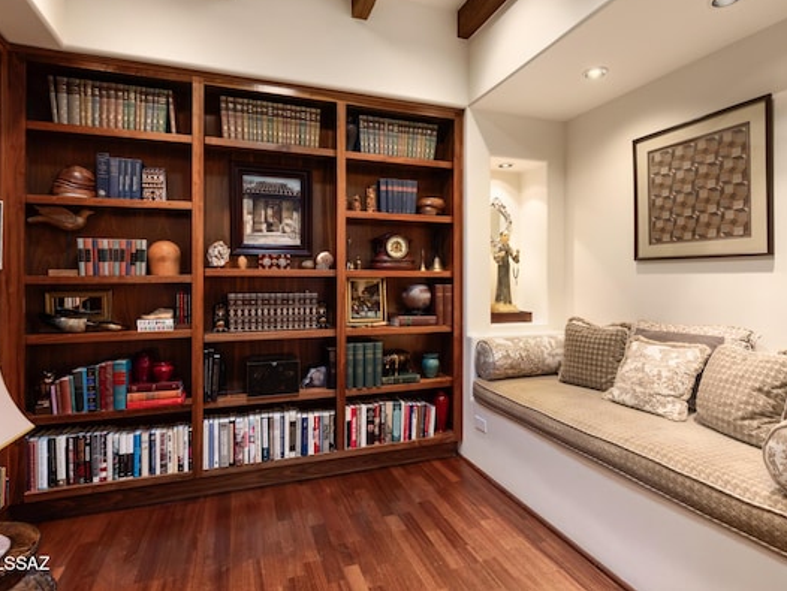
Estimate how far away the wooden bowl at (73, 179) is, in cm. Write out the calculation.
Edge pixels: (52, 184), (95, 184)
Physical span ≈ 22.4 cm
Span in pixels = 95 − 52 = 43 px
Focal length ≈ 430 px
Depth = focal length × physical span / span in pixels = 430 × 22.4 / 43 = 224.0 cm
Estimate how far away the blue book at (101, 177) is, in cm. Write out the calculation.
Edge pixels: (103, 152), (102, 197)
Physical span ≈ 24.1 cm
Span in pixels = √((103 − 102)² + (197 − 152)²) = 45 px
Depth = focal length × physical span / span in pixels = 430 × 24.1 / 45 = 230.3 cm
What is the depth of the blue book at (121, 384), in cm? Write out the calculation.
Edge pixels: (121, 359), (119, 410)
Physical span ≈ 27.1 cm
Span in pixels = √((121 − 119)² + (410 − 359)²) = 51 px
Depth = focal length × physical span / span in pixels = 430 × 27.1 / 51 = 228.5 cm
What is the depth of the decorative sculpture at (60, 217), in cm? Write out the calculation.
Edge pixels: (28, 216), (87, 221)
Physical span ≈ 30.9 cm
Span in pixels = √((87 − 28)² + (221 − 216)²) = 59 px
Depth = focal length × physical span / span in pixels = 430 × 30.9 / 59 = 225.2 cm
